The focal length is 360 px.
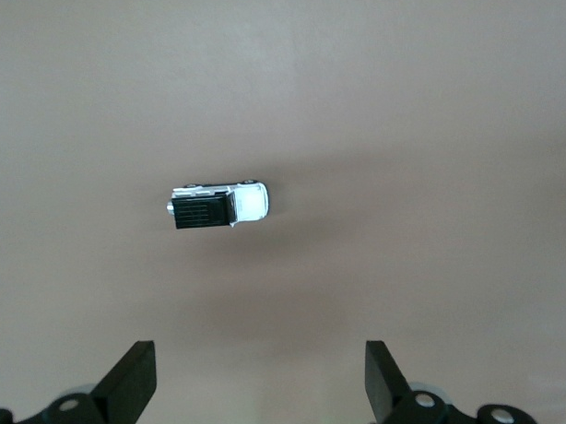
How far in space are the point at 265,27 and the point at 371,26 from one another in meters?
0.132

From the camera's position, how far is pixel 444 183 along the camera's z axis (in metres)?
0.507

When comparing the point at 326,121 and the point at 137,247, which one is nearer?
the point at 326,121

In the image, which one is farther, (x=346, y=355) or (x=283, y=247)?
(x=346, y=355)

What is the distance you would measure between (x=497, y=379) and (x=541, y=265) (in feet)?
0.733

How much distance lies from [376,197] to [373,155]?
0.200 feet

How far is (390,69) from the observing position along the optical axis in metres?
0.457

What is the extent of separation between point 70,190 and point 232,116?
0.245 m

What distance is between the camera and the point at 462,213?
0.522 meters

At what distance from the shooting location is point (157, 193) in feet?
1.619

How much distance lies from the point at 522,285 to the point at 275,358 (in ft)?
1.358

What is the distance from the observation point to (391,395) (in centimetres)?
11.3

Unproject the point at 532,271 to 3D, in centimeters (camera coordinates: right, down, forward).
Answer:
(39.3, 9.4, 55.6)

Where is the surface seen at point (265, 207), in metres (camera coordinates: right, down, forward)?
(-0.024, -0.005, 0.480)

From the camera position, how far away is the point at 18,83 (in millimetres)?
442

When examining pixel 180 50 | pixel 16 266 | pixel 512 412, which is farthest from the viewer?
pixel 16 266

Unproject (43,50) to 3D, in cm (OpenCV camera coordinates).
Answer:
(-29.1, -19.7, 43.2)

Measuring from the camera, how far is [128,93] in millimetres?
452

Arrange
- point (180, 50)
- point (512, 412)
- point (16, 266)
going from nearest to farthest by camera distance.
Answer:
point (512, 412) → point (180, 50) → point (16, 266)

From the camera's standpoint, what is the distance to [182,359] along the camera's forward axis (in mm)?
578

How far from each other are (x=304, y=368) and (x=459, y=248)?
31.5 centimetres

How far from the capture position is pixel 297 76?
45.5cm
